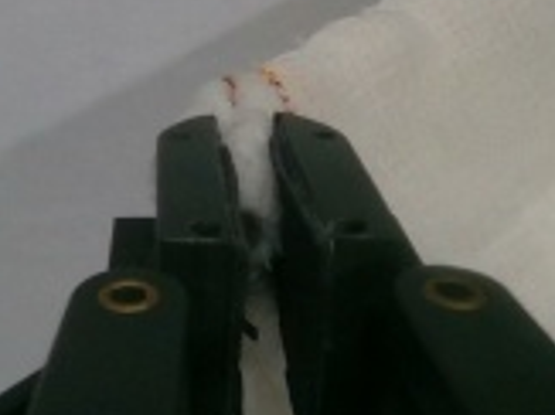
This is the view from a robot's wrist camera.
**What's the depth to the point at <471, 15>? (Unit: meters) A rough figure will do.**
0.11 meters.

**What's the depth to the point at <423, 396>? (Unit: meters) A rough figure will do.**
0.07 meters.

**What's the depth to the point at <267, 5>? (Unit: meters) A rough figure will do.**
0.18 meters.

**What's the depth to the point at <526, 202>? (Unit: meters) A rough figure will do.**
0.13 meters.

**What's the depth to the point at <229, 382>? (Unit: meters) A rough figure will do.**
0.08 meters.

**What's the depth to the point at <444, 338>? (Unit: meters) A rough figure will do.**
0.07 meters.

